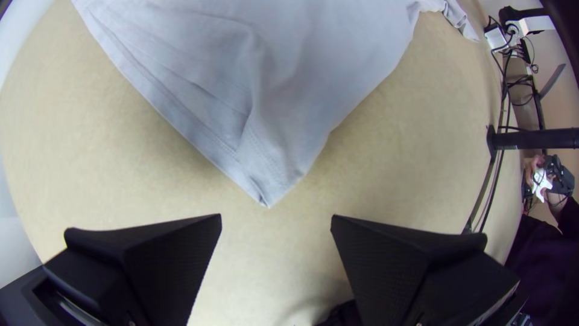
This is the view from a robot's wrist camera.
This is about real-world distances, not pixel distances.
- d(pixel <198, 6>, pixel <315, 14>): 11.2 cm
- Euclidean pixel <263, 80>–pixel <305, 81>: 3.4 cm
- camera proximity pixel <183, 282> vs pixel <198, 6>: pixel <183, 282>
- pixel <254, 296> distance to camera: 15.0 cm
